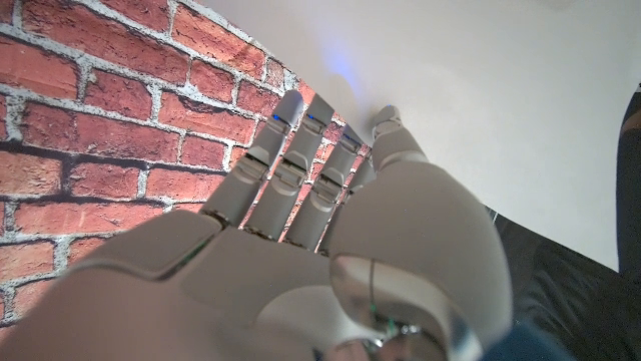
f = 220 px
- How far away does the spot at pixel column 92, row 115 sit from the point where this was shot? [mm]
- 354 mm
- Which of these is closer to the viewer: the spot at pixel column 124, row 129 or the spot at pixel column 533, row 251?
- the spot at pixel column 124, row 129
- Now determine: the spot at pixel column 163, row 33 or the spot at pixel column 255, row 132, which is farther from the camera?
- the spot at pixel column 255, row 132
